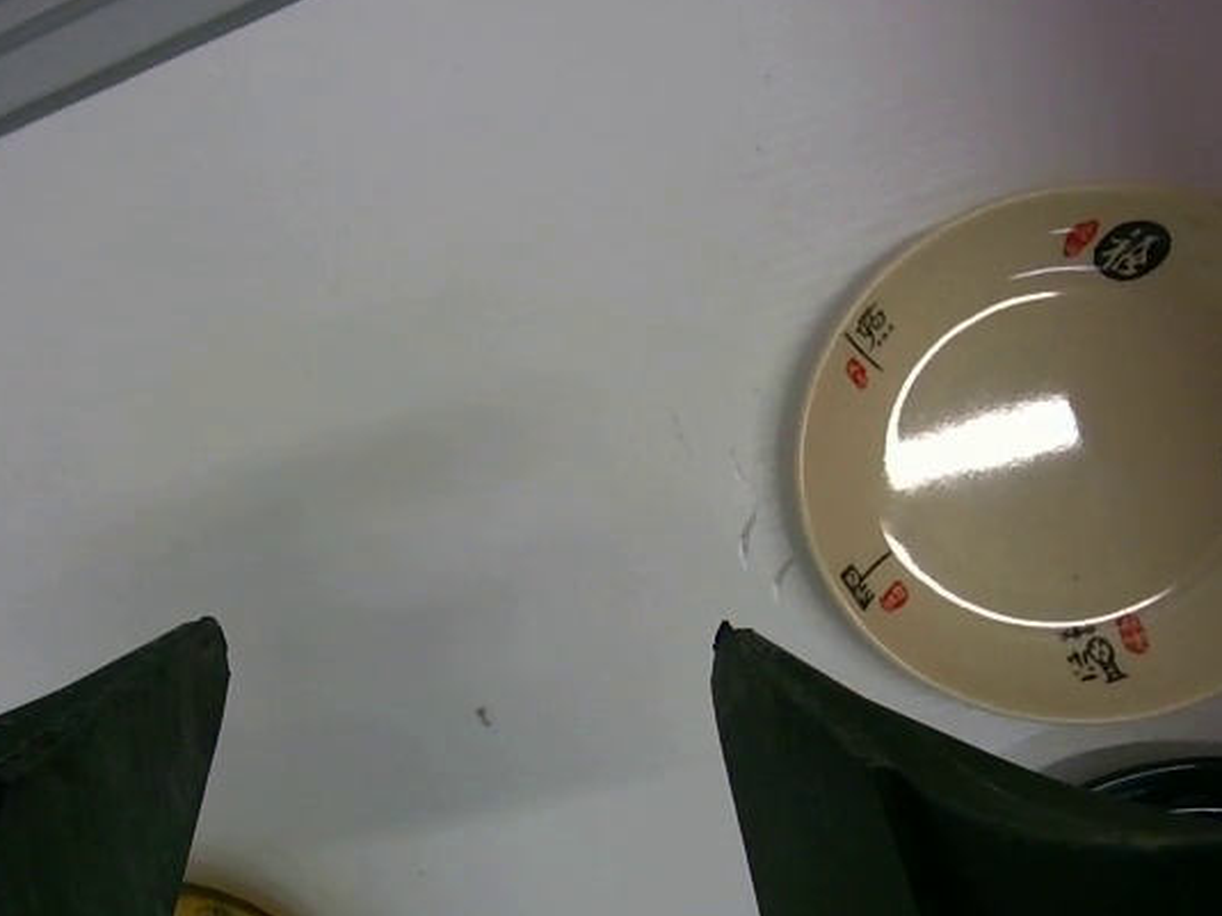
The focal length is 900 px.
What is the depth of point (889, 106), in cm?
26.6
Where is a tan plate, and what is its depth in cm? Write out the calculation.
Position in the image: (1015, 437)
Endpoints: (1014, 199), (1014, 711)
Apparent size = 711 - 199 = 512 px
Real size ≈ 14.6 cm
Depth = focal length · real size / apparent size = 900 · 14.6 / 512 = 25.7 cm
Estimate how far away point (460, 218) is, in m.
0.295
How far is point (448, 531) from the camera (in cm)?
30.2
